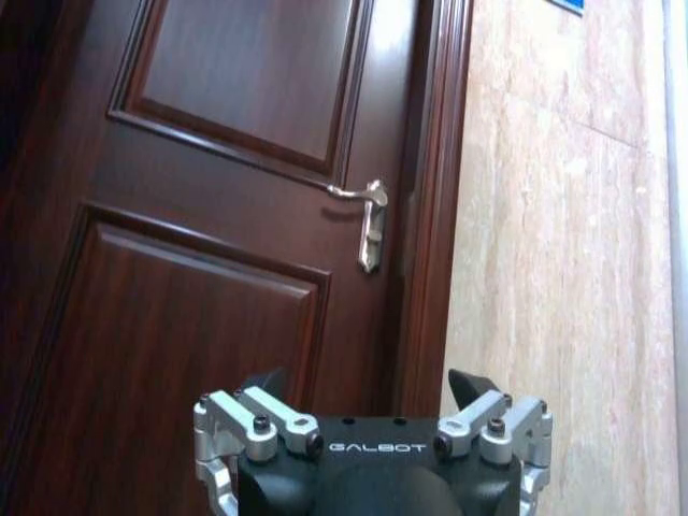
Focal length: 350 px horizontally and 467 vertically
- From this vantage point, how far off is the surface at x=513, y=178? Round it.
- Along the camera's viewing axis, the surface at x=513, y=178 is 66 centimeters out.
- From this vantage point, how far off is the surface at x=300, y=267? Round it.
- Along the camera's viewing axis, the surface at x=300, y=267 is 65 centimeters out.
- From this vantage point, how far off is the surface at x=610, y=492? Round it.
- Along the camera's viewing axis, the surface at x=610, y=492 is 58 centimeters out.
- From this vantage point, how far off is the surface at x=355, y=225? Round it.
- Along the camera's viewing axis, the surface at x=355, y=225 is 69 centimeters out.
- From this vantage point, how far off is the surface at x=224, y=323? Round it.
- Along the camera's viewing axis, the surface at x=224, y=323 is 61 centimeters out.
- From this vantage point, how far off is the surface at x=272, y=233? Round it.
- Along the camera's viewing axis, the surface at x=272, y=233 is 65 centimeters out.
